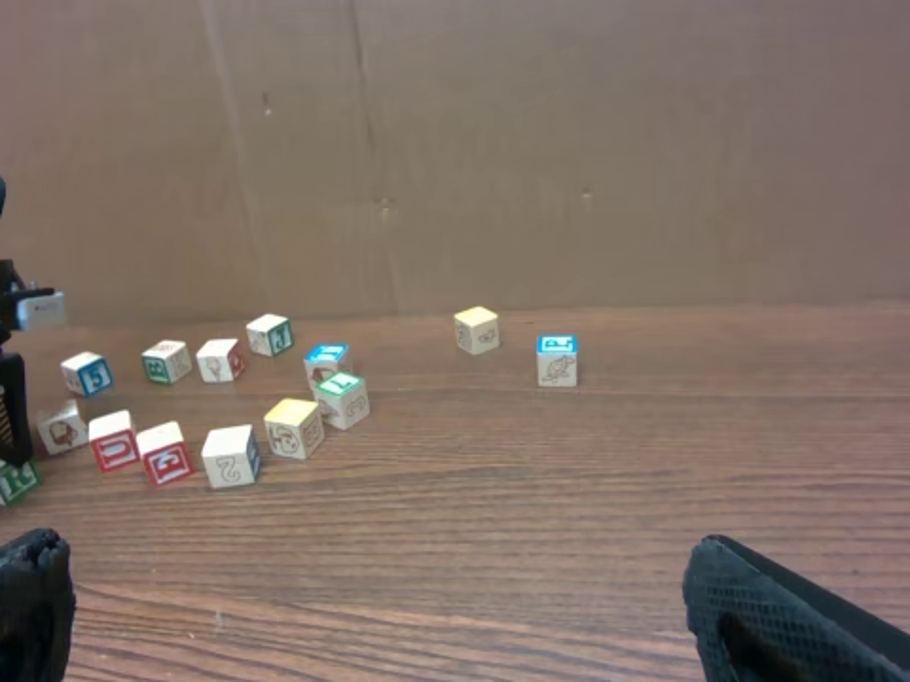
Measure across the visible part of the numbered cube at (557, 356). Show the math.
True size ≈ 3.8 cm
Opposite edges: (557, 336), (557, 385)
Size in the image = 385 - 336 = 49 px
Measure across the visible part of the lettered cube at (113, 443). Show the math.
True size ≈ 4.0 cm
Opposite edges: (106, 415), (120, 466)
Size in the image = √((120 - 106)² + (466 - 415)²) = 53 px
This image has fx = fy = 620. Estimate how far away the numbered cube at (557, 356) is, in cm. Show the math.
Distance = focal length · true size / size in the image = 620 · 3.8 / 49 = 48.1 cm
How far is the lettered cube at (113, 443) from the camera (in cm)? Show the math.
Distance = focal length · true size / size in the image = 620 · 4.0 / 53 = 46.8 cm
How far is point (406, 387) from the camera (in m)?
0.514
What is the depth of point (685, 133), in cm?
52.7
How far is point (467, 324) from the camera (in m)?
0.541
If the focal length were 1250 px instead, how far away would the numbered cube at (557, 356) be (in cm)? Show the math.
Distance = focal length · true size / size in the image = 1250 · 3.8 / 49 = 96.9 cm
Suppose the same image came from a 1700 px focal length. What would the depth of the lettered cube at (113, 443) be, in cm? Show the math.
Distance = focal length · true size / size in the image = 1700 · 4.0 / 53 = 128.3 cm
